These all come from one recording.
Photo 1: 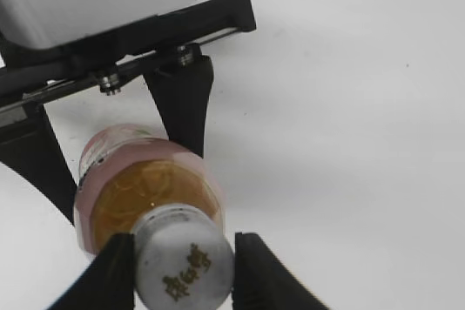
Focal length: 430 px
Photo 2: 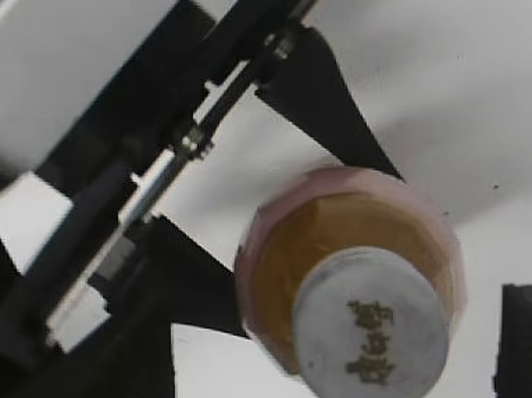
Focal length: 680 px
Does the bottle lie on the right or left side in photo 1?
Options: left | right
left
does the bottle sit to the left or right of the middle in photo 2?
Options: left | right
right
